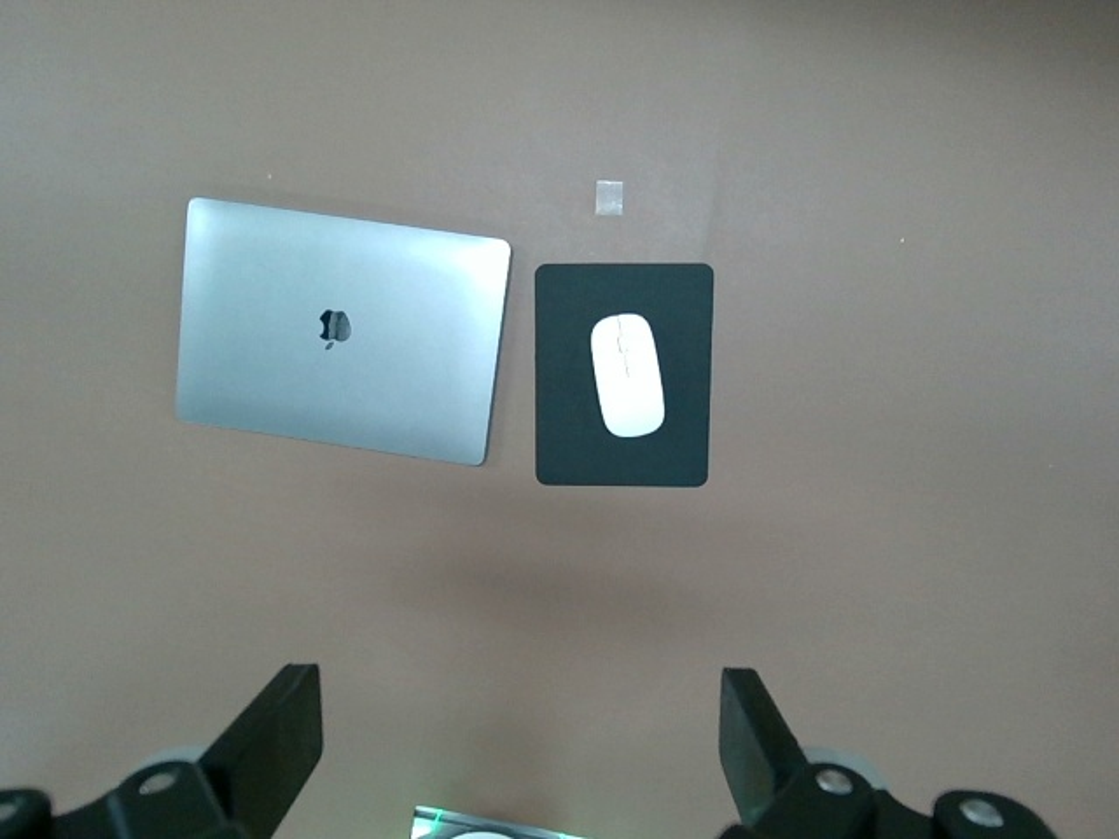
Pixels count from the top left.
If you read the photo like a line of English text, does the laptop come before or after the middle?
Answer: before
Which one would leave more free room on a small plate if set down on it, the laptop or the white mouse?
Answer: the white mouse
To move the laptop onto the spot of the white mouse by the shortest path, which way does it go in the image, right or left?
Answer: right
